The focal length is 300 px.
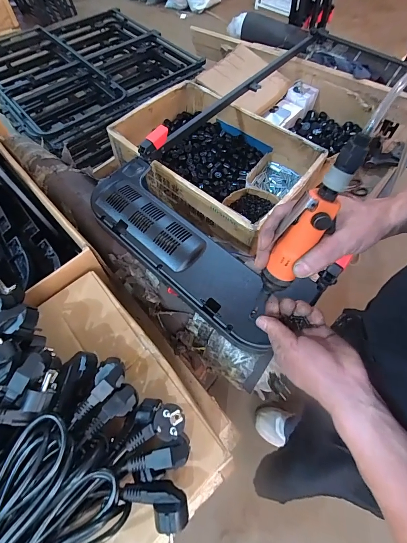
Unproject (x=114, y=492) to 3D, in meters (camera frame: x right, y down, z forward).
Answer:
(-0.097, 0.231, 0.380)

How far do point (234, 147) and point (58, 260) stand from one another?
61.6cm

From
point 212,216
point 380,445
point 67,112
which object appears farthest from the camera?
point 67,112

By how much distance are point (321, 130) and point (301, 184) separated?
0.416m

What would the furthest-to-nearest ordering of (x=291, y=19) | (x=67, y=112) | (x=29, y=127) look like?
(x=67, y=112)
(x=29, y=127)
(x=291, y=19)

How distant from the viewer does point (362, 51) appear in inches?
34.33

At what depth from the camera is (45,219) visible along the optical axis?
60.6cm

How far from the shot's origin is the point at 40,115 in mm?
1691

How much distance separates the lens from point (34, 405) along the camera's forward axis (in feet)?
1.208

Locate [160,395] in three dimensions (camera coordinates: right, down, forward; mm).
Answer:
(-61, 164, 464)

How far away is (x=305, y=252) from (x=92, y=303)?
0.344 metres

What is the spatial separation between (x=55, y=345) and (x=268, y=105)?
0.926 metres

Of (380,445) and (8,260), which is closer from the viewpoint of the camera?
(380,445)

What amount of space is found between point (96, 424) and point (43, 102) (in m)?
1.946

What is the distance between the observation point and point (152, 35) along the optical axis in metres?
1.782

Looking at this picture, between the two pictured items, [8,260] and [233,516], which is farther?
[233,516]

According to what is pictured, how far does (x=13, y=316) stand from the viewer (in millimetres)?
368

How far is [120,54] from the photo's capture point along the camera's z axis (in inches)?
75.17

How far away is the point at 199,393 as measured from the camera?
2.249 ft

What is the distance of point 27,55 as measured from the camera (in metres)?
1.813

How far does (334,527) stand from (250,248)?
1028 millimetres

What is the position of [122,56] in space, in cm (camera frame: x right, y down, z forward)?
(-58.7, -155.9, 190.6)

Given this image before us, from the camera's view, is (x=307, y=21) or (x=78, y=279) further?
(x=307, y=21)
